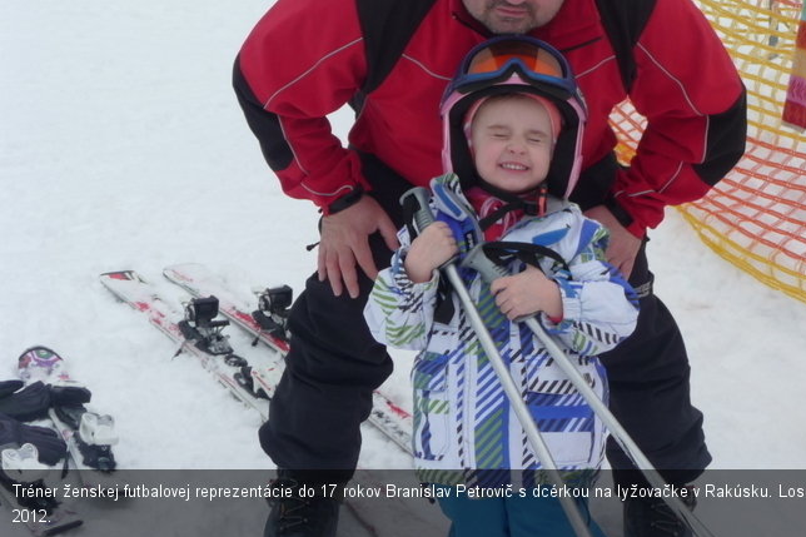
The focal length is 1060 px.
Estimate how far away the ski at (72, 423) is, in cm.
279.1
